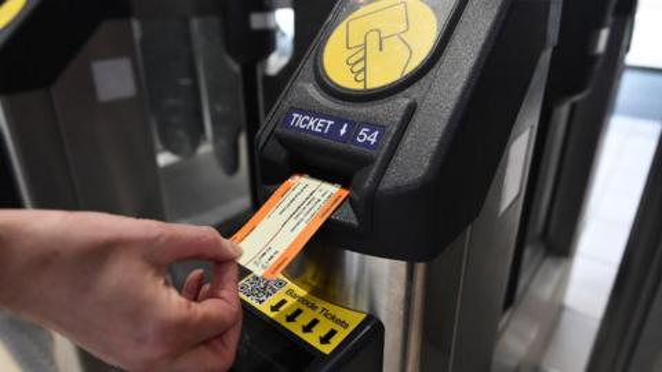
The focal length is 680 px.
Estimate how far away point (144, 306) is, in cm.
30.5
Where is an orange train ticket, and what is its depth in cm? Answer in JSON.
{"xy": [287, 223], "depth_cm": 36.1}
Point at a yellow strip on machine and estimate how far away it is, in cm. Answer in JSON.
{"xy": [299, 312], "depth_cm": 38.9}
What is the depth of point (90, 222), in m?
0.316
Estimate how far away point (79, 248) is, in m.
0.310
